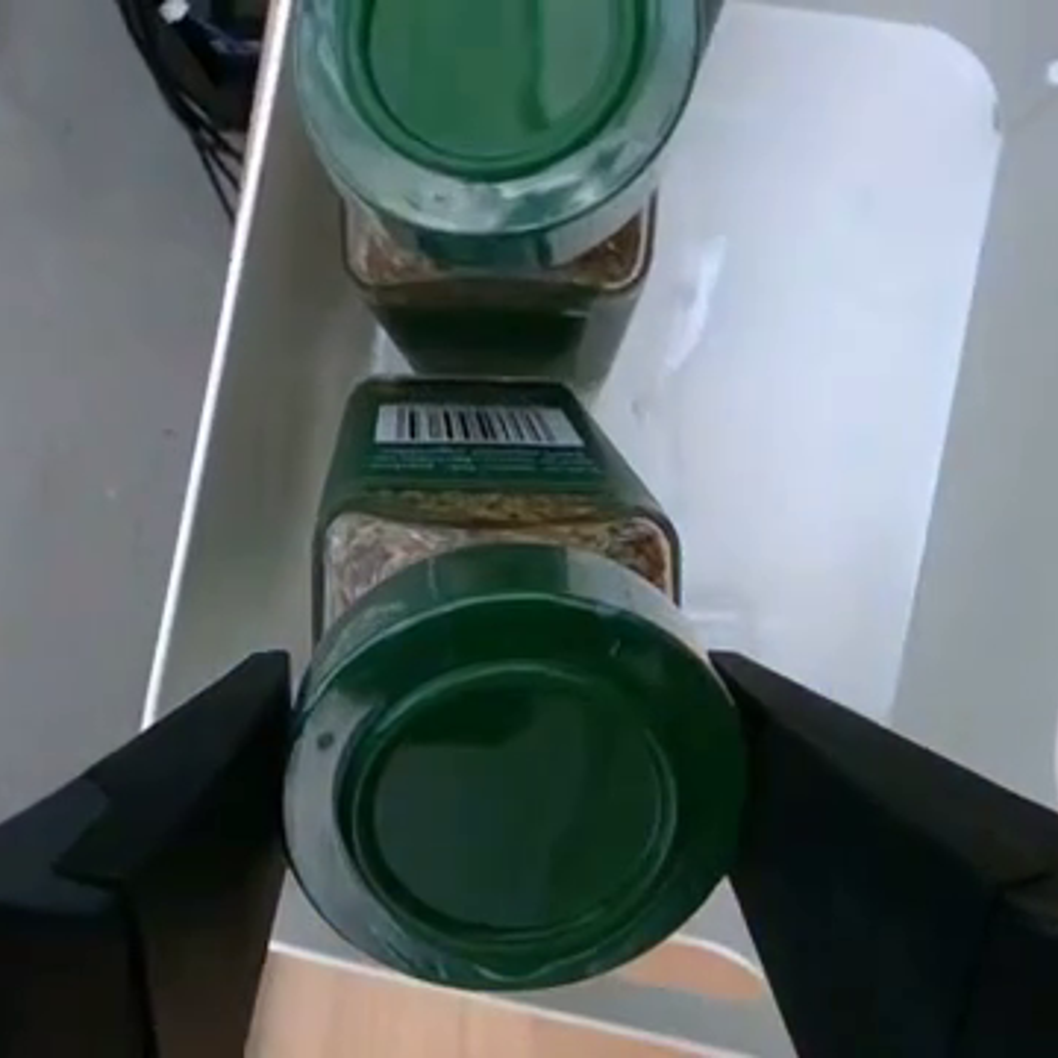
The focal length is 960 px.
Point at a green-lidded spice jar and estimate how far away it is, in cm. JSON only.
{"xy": [515, 780], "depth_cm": 8.4}
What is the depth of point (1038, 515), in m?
0.160
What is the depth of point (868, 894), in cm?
7.1
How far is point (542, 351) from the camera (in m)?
0.155
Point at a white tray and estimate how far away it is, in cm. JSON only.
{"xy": [868, 392], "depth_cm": 19.8}
